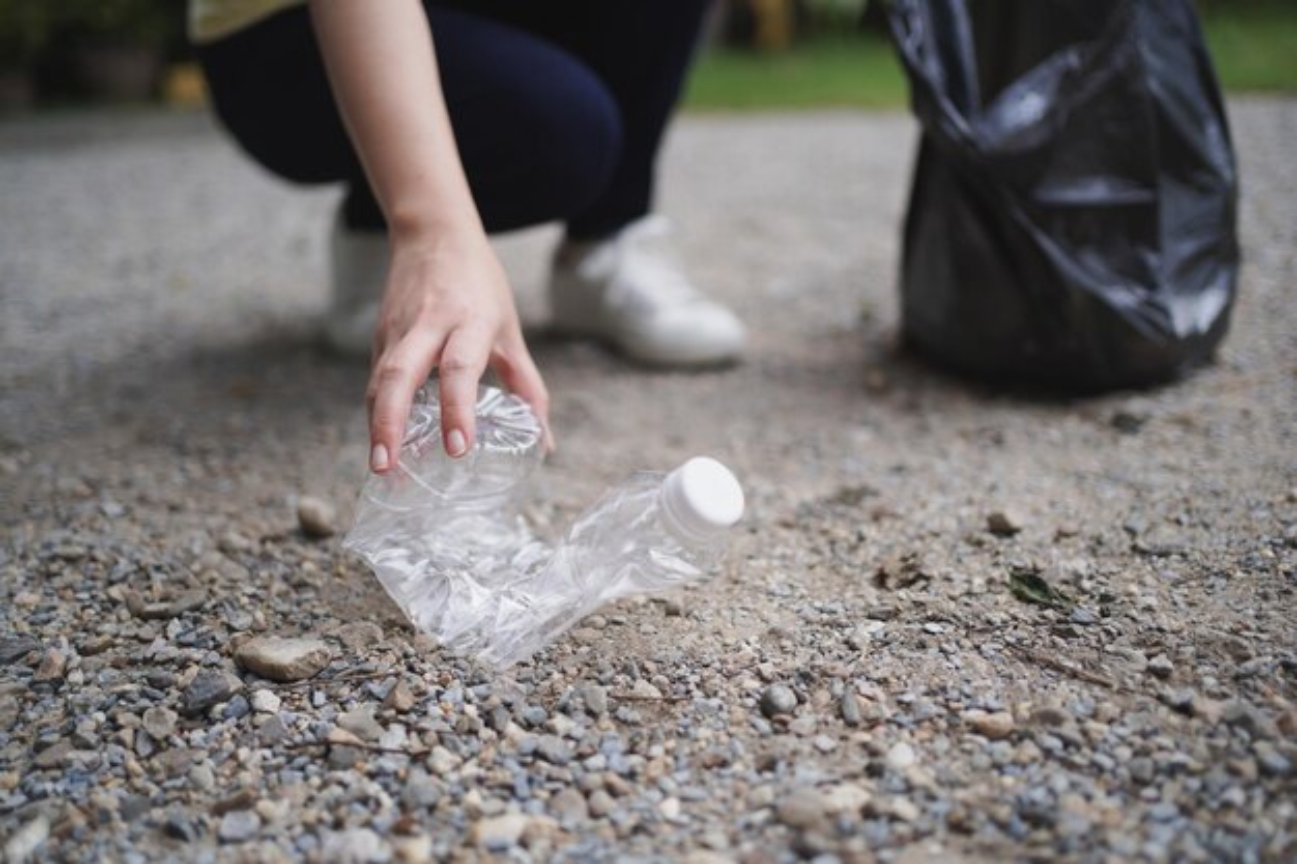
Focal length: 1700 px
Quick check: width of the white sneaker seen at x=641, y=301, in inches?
3.2 inches.
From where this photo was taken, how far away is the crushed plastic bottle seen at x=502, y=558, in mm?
748 millimeters.
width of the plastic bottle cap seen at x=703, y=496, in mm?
31 millimeters.
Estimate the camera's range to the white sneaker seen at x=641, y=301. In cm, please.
103.6 centimeters.
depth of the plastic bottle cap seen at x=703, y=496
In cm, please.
63.8 centimeters.
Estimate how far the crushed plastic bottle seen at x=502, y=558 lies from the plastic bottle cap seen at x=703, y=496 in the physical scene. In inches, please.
5.6 inches.
